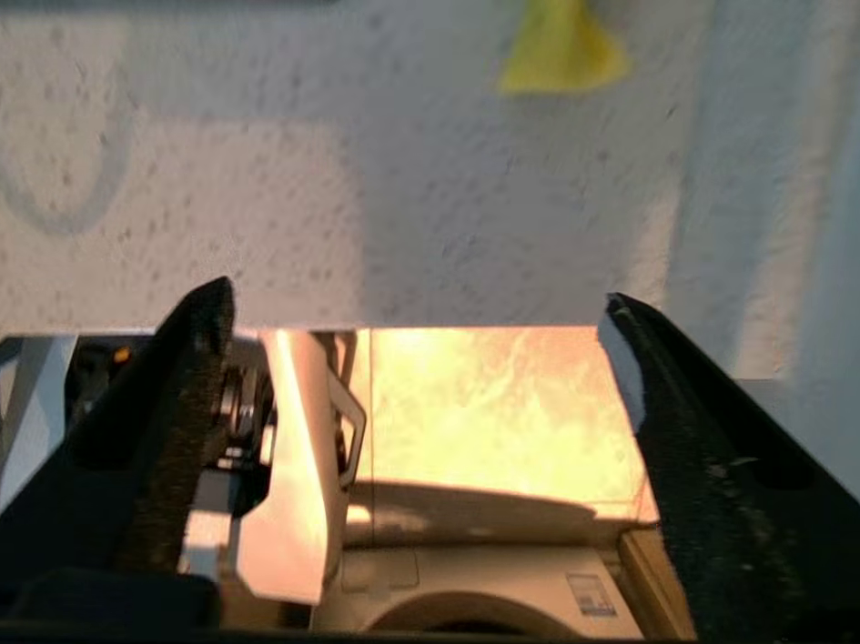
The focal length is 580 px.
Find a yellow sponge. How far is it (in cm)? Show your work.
Position in the image: (569, 57)
Opposite edges: (513, 46), (621, 46)
Span in the image = 621 - 513 = 108 px
True span ≈ 3.4 cm
Distance = focal length · true span / span in the image = 580 · 3.4 / 108 = 18.3 cm
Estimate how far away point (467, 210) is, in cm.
19.6
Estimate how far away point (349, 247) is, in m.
0.20
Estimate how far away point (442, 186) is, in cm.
19.2
